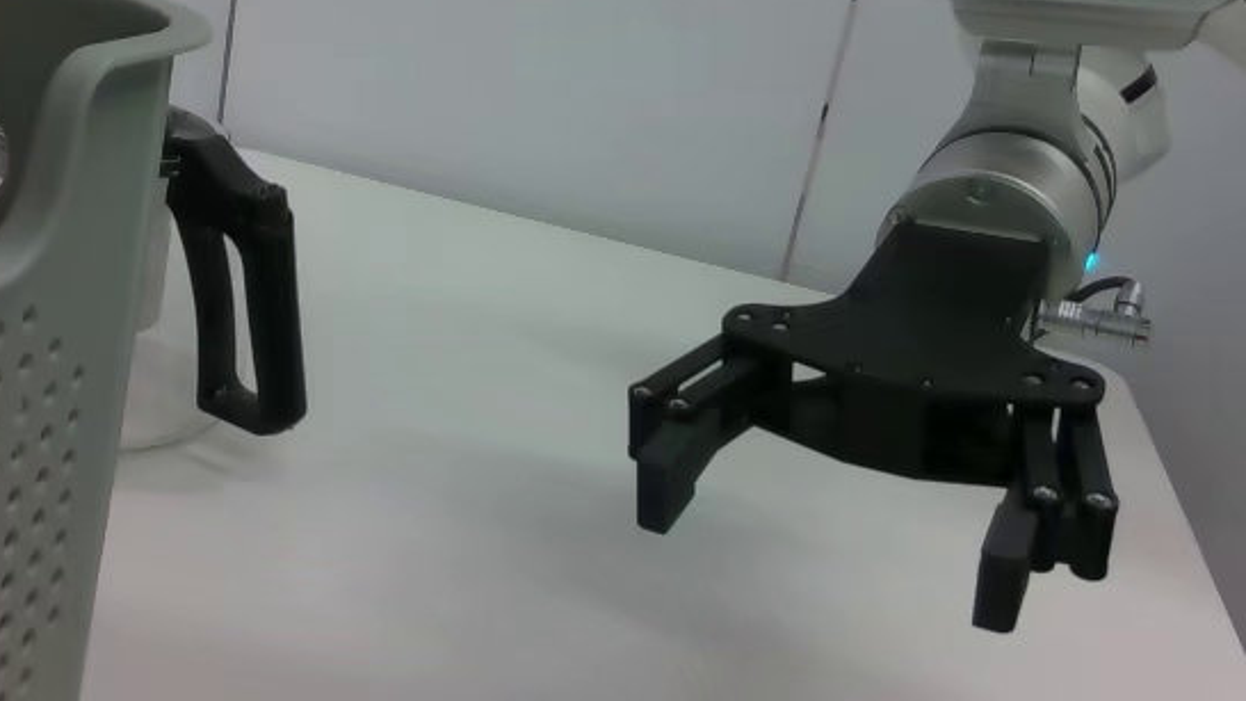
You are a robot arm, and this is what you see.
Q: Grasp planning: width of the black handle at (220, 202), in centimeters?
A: 4.0 cm
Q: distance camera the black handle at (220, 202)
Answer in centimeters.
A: 48.5 cm
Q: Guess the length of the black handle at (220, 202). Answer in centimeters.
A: 11.1 cm
